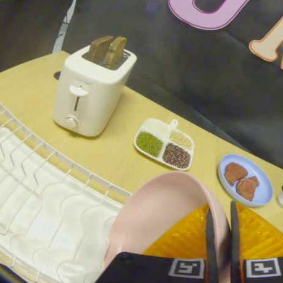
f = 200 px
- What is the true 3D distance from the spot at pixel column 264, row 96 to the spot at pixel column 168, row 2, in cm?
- ~56.3 cm.
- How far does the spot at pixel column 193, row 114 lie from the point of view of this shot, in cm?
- ~80.1 cm.
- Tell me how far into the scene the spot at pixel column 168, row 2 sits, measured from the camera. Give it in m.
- ~0.564 m.
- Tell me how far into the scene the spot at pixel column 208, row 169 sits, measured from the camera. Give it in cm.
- ~54.5 cm.
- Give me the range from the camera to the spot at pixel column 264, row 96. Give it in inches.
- ~25.2 in.
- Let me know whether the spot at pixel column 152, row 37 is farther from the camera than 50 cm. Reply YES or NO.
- YES.
